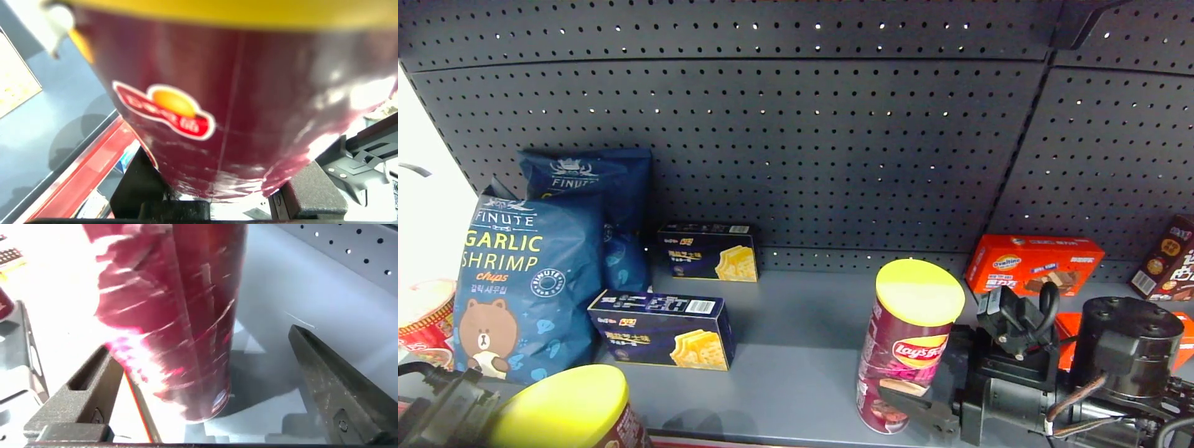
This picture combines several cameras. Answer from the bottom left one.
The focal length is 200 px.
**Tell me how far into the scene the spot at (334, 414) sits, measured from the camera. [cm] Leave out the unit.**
8.2

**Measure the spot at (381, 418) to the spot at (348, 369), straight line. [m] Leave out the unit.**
0.022

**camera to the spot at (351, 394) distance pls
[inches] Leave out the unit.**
2.9

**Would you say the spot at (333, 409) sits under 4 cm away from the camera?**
no

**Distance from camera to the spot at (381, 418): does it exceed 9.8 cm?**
no

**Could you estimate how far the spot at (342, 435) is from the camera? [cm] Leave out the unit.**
7.8

